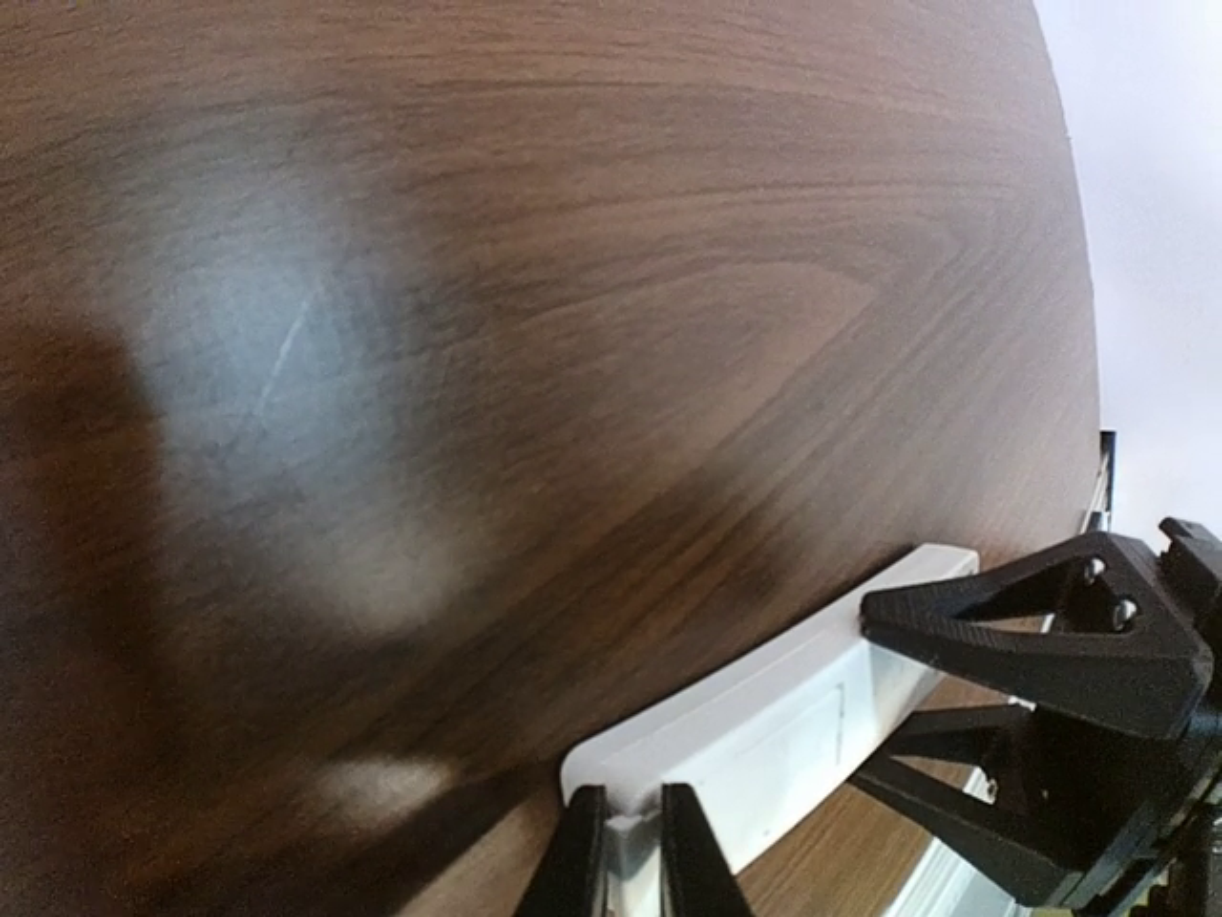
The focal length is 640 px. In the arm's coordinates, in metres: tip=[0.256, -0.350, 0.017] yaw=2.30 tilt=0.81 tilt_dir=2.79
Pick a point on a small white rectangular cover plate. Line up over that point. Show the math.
Small white rectangular cover plate: pixel (766, 734)
Where the gripper would land: (634, 811)
Offset right in the image ~ 0.028 m
Offset up in the image ~ 0.006 m
Image right, in the arm's axes = (cos(yaw), sin(yaw)) = (cos(2.30), sin(2.30)) = (-0.666, 0.746)
Image up, in the arm's axes = (-sin(yaw), cos(yaw)) = (-0.746, -0.666)
Move = offset right * image right + offset up * image up = 0.028 * (-0.666, 0.746) + 0.006 * (-0.746, -0.666) = (-0.023, 0.017) m
Goal = tip + move = (0.256, -0.350) + (-0.023, 0.017) = (0.233, -0.333) m
Length of the move = sqrt((-0.023)**2 + 0.017**2) = 0.029 m
Lined up before moving (within 0.02 m)? 0.029 >= 0.02, so no
